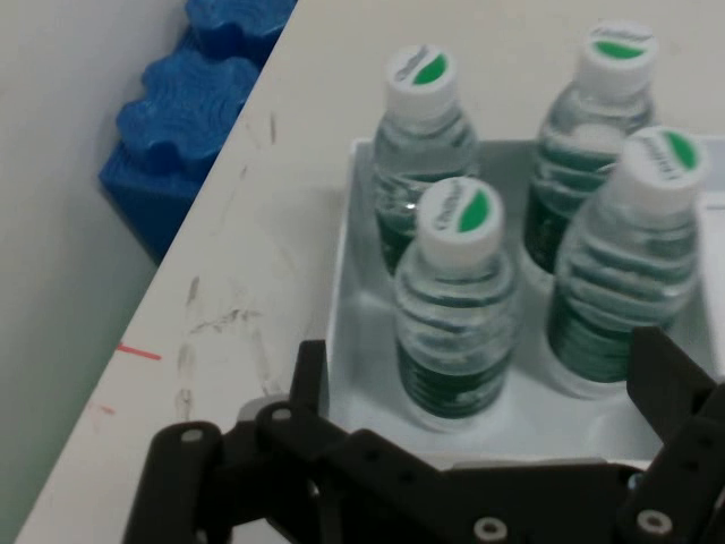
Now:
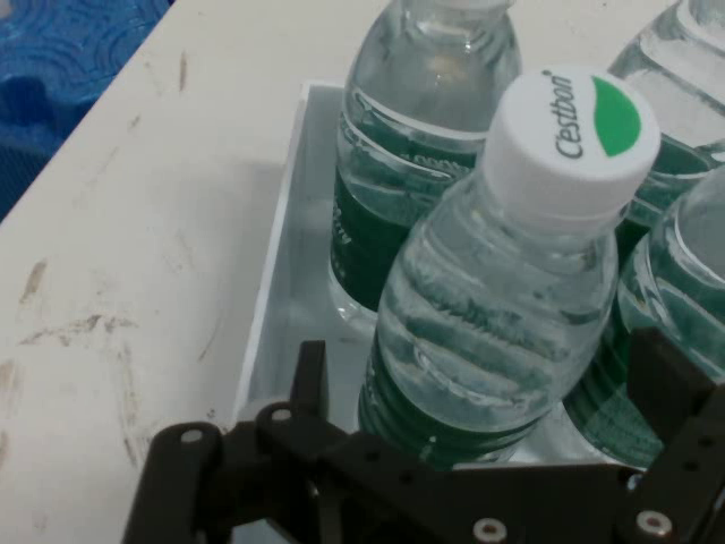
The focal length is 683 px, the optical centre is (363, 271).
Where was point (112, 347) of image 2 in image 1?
[248, 331]
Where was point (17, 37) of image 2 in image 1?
[152, 112]
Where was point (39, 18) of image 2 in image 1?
[165, 95]
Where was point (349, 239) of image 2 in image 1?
[388, 247]
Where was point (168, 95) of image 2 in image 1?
[264, 147]
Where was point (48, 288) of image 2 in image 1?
[202, 295]
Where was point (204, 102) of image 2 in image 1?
[290, 149]
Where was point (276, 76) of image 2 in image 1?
[340, 121]
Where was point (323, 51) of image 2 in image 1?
[373, 95]
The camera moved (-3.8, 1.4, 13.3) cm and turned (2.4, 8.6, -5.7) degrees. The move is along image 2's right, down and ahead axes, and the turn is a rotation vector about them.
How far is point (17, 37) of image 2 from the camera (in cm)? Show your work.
Same point in image 1: (152, 112)
Lens distortion: small
Corrected for the turn = (152, 112) rotated by (-2.4, -8.6, 5.7) degrees = (53, 107)
Disparity in y = 107 − 37 = 70 px
Pixels from centre = 107 − 271 = -164 px
Depth = (focal length × move down − pixels from centre × move ahead) / disparity = (683 × 1.4 − (-164) × 13.3) / 70 = (956.2 − (-2181.2)) / 70 = 3137.4 / 70 = 44.8 cm
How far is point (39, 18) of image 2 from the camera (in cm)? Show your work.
Same point in image 1: (165, 95)
Lens distortion: small
Corrected for the turn = (165, 95) rotated by (-2.4, -8.6, 5.7) degrees = (69, 92)
Disparity in y = 92 − 18 = 74 px
Pixels from centre = 92 − 271 = -179 px
Depth = (focal length × move down − pixels from centre × move ahead) / disparity = (683 × 1.4 − (-179) × 13.3) / 74 = (956.2 − (-2380.7)) / 74 = 3336.9 / 74 = 45.1 cm
